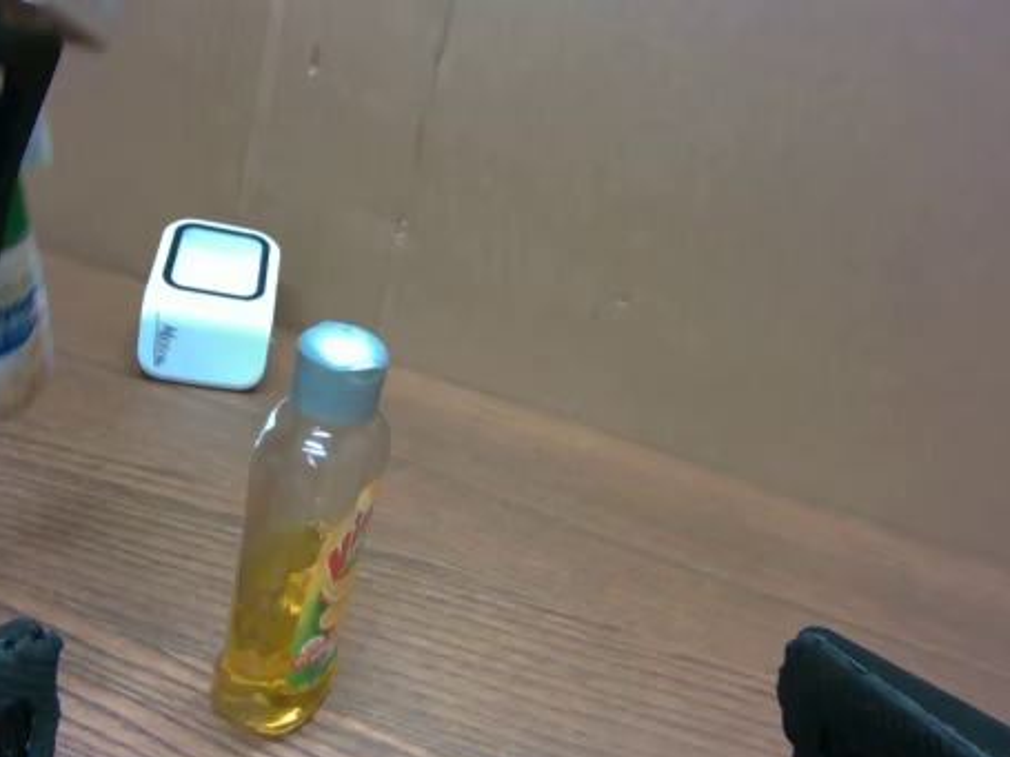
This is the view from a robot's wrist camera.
**Question:** Estimate how far from the lens the yellow bottle @ column 322, row 442 is.
(a) 9 inches
(b) 13 inches
**Answer:** a

**Question:** width check, the yellow bottle @ column 322, row 442 vs 0.7 inches: is it wider
(a) No
(b) Yes
**Answer:** b

